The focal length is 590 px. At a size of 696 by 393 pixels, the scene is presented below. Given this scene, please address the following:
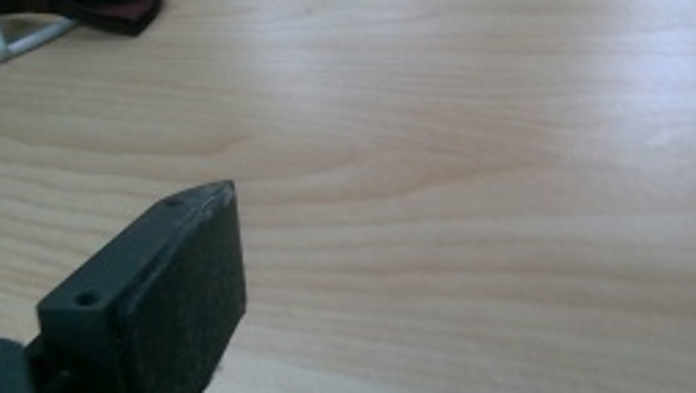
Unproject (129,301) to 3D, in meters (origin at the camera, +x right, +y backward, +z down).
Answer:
(-0.024, -0.071, 0.012)

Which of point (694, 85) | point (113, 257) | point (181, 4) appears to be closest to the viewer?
point (113, 257)

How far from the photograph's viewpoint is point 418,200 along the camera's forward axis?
0.192 meters

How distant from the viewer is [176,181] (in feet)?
0.744

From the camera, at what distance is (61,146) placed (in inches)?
10.16

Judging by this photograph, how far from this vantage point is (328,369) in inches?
6.25

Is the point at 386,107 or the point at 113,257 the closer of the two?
the point at 113,257

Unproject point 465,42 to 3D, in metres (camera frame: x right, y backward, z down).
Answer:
(0.051, -0.248, -0.066)

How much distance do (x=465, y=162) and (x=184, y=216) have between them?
0.129 metres

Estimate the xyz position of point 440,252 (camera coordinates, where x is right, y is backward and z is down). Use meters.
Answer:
(0.028, -0.176, 0.017)

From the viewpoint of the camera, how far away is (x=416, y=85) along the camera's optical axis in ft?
0.769

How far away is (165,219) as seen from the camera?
0.288 feet

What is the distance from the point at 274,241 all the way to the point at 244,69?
10.5cm

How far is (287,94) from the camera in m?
0.249

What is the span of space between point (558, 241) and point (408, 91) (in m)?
0.093

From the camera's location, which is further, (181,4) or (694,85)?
(181,4)

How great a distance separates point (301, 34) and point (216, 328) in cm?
21.1

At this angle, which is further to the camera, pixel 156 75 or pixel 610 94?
pixel 156 75

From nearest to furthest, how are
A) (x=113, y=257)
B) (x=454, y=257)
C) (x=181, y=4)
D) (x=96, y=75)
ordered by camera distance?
(x=113, y=257)
(x=454, y=257)
(x=96, y=75)
(x=181, y=4)

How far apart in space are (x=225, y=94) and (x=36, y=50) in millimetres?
127

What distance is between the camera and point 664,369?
13.5 centimetres

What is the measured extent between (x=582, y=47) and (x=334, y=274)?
0.453ft

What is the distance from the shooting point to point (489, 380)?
0.145m
